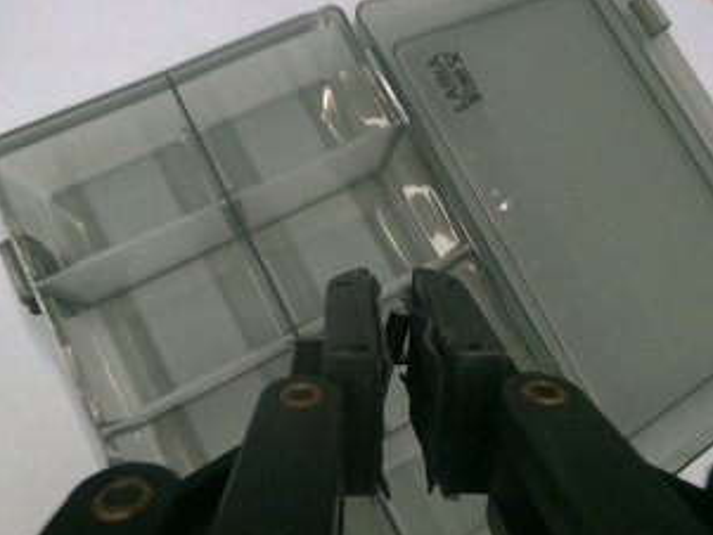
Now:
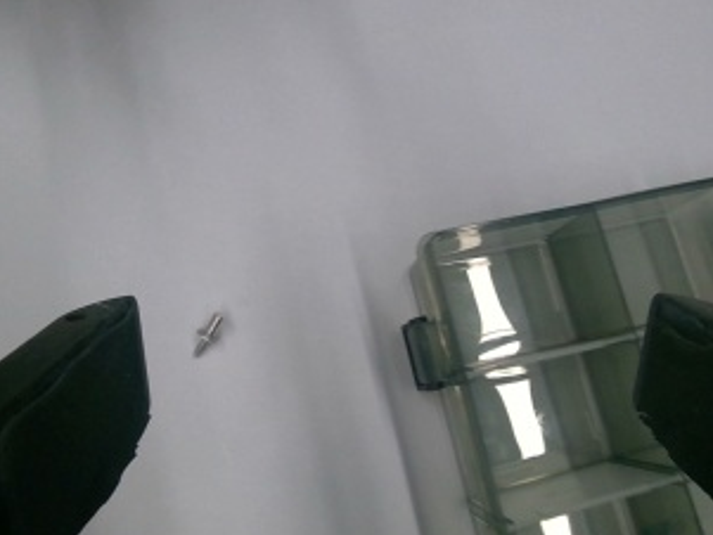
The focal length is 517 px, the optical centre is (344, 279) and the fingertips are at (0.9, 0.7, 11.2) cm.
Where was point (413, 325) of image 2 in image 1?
[4, 249]
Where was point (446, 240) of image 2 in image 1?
[7, 156]
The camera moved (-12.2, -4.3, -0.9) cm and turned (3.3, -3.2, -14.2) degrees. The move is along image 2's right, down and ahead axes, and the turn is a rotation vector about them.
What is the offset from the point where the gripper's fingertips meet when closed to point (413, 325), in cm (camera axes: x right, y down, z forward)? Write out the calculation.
In image 1: (4, 249)
Lens distortion: small
Without the rotation = (4, 249) rotated by (-3.3, 3.2, 14.2) degrees = (59, 203)
Shift in x = 59 - 413 = -354 px
Pixels from centre = 59 - 344 = -285 px
Depth = (focal length * move right - pixels from centre * move ahead) / shift = (517 * (-12.2) - (-285) * (-0.9)) / (-354) = (-6307.4 - 256.5) / (-354) = -6563.9 / (-354) = 18.5 cm
Right of the camera = (x - centre x) * depth / focal length = (413 - 344) * 18.5 / 517 = 2.5 cm
Down from the camera = (y - centre y) * depth / focal length = (325 - 279) * 18.5 / 517 = 1.6 cm
Offset = (right, down, depth) - fingertips = (2.5, 1.6, 18.5) - (0.9, 0.7, 11.2) = (1.6, 0.9, 7.3) cm
Would the fingertips close on that exact spot? no
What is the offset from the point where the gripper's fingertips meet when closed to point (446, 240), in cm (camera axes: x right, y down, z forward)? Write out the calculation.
In image 1: (7, 156)
Lens distortion: small
Without the rotation = (7, 156) rotated by (-3.3, 3.2, 14.2) degrees = (86, 119)
Shift in x = 86 - 446 = -360 px
Pixels from centre = 86 - 344 = -258 px
Depth = (focal length * move right - pixels from centre * move ahead) / shift = (517 * (-12.2) - (-258) * (-0.9)) / (-360) = (-6307.4 - 232.2) / (-360) = -6539.6 / (-360) = 18.2 cm
Right of the camera = (x - centre x) * depth / focal length = (446 - 344) * 18.2 / 517 = 3.6 cm
Down from the camera = (y - centre y) * depth / focal length = (240 - 279) * 18.2 / 517 = -1.4 cm
Offset = (right, down, depth) - fingertips = (3.6, -1.4, 18.2) - (0.9, 0.7, 11.2) = (2.7, -2.1, 7.0) cm
Would the fingertips close on that exact spot? no
